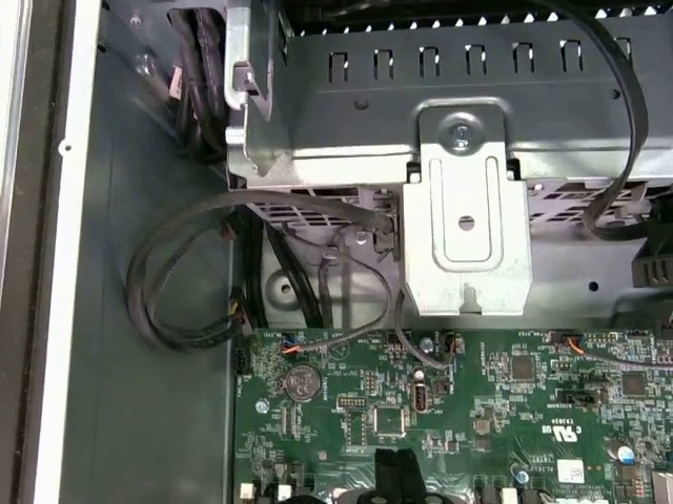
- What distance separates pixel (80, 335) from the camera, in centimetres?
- around 11.9 cm
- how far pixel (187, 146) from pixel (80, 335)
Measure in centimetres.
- around 9.2 cm
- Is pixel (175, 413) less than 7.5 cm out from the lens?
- no
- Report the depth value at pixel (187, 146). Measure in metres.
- around 0.178 m
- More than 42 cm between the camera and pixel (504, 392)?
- no
